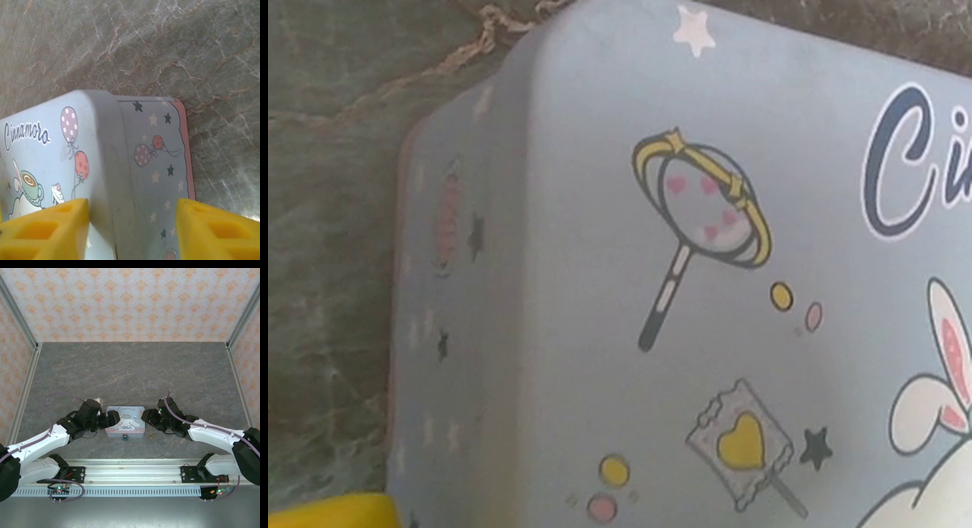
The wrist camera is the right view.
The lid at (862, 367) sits 0.10 m from the camera.
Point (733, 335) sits 0.09 m from the camera.
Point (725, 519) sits 0.09 m from the camera.
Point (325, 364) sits 0.14 m from the camera.
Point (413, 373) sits 0.13 m from the camera.
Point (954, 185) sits 0.11 m from the camera.
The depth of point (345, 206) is 0.14 m.
